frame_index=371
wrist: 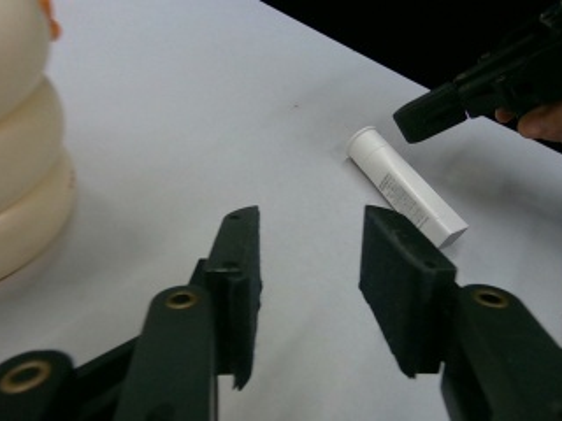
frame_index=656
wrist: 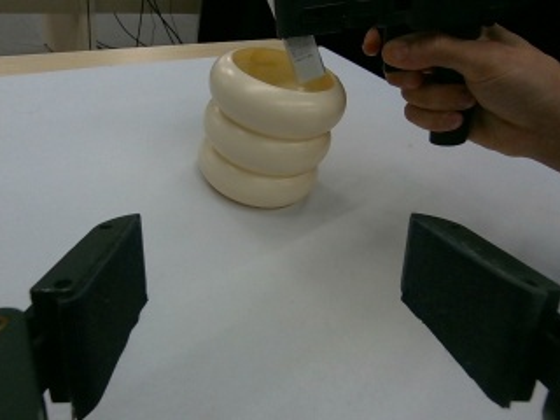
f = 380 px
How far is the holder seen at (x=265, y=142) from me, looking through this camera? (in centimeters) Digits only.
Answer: 26.8
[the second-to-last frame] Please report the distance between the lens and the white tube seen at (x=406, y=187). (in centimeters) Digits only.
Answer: 23.1
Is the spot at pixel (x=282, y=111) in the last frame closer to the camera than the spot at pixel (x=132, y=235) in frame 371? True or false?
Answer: False
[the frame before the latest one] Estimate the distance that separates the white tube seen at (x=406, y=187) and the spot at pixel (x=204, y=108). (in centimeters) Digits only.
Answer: 15.1
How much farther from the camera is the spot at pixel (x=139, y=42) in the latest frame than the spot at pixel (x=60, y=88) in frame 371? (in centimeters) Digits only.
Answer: 145.7
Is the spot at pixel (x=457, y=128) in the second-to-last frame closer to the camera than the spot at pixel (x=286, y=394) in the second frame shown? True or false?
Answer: False
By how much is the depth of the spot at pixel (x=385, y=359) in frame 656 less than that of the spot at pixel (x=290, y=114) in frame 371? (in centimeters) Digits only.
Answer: 5.7
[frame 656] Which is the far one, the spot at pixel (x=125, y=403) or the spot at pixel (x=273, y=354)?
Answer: spot at pixel (x=273, y=354)
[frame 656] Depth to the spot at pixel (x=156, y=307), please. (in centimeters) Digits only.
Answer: 22.2
